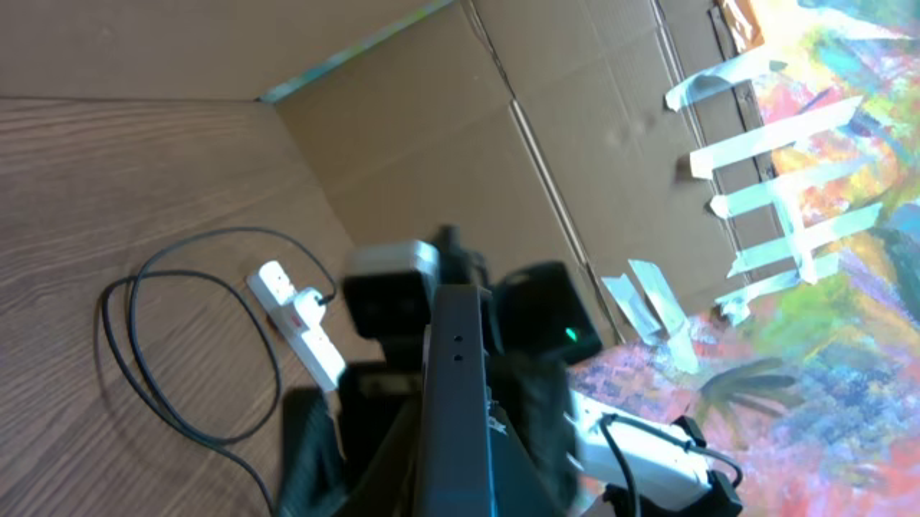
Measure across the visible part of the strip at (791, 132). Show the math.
True size ≈ 32.6 cm
Edges: (691, 168), (856, 109)
Size in the image = √((856 - 691)² + (168 - 109)²) = 175 px
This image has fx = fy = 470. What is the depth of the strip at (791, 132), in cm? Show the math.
Distance from the camera = focal length · true size / size in the image = 470 · 32.6 / 175 = 87.6 cm
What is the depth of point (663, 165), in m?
0.949
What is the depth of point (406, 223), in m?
1.004
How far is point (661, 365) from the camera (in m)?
1.098
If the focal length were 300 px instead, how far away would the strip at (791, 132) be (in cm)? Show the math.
Distance from the camera = focal length · true size / size in the image = 300 · 32.6 / 175 = 55.9 cm
